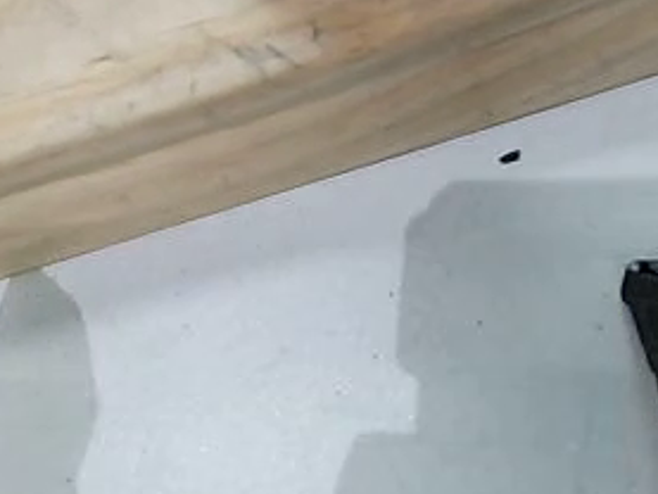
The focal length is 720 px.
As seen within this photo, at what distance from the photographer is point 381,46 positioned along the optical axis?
9.1 cm

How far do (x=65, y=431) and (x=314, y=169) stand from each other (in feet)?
0.173

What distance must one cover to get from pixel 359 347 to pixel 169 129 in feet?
0.131

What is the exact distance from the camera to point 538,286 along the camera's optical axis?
103mm

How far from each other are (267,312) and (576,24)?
0.191ft

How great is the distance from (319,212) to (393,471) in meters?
0.040

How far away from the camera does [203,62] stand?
91 millimetres

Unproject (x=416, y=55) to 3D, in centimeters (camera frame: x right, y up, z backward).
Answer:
(1.1, 2.5, -9.4)

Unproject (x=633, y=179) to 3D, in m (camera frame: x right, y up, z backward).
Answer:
(0.044, 0.010, -0.107)

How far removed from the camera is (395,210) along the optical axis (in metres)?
0.109

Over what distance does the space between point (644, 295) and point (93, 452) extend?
0.077m

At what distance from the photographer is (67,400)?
102mm

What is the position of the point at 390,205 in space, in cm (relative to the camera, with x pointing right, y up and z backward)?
(0.9, 0.6, -11.0)

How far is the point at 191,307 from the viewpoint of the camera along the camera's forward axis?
0.106 metres

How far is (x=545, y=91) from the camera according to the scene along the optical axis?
0.109m

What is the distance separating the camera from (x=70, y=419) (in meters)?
0.101

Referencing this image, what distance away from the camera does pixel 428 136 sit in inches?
4.37
